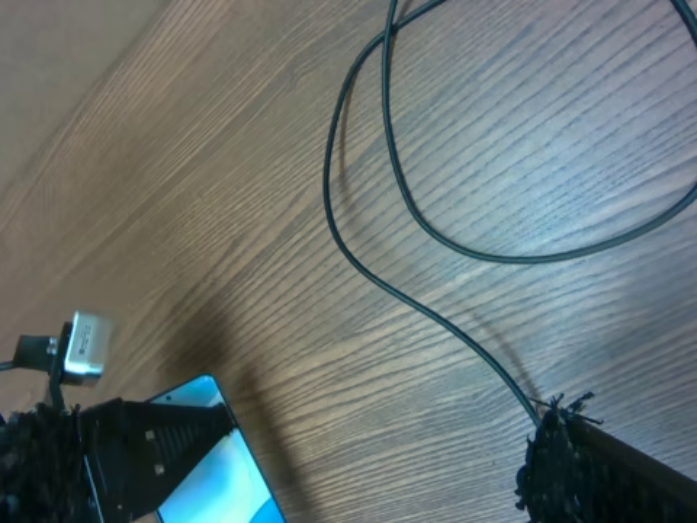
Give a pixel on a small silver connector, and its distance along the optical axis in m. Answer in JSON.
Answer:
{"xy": [87, 345], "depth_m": 0.280}

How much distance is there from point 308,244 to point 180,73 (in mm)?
224

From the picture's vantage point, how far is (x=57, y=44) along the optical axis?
0.442 m

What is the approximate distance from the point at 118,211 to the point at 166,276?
0.329ft

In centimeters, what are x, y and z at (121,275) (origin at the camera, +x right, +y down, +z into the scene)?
(-23.7, 1.4, 47.3)

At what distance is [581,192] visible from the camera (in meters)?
0.296

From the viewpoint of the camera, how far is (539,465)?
0.099 m

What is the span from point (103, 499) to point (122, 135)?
0.370 meters

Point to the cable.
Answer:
(430, 233)

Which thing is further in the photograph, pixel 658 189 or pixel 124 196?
pixel 124 196

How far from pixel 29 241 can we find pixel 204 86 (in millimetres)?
316

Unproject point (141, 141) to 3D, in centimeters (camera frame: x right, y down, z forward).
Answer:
(-21.2, -12.3, 46.5)

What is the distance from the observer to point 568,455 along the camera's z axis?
0.087 metres

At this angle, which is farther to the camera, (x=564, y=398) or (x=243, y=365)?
(x=243, y=365)

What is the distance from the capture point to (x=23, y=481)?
0.240 ft

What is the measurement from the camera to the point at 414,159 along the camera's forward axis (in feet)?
1.120

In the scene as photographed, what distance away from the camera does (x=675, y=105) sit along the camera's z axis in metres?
0.277

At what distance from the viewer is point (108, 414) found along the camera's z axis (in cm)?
25.7

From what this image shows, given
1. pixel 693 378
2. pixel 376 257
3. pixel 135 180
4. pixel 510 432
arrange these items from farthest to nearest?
pixel 135 180 → pixel 376 257 → pixel 510 432 → pixel 693 378
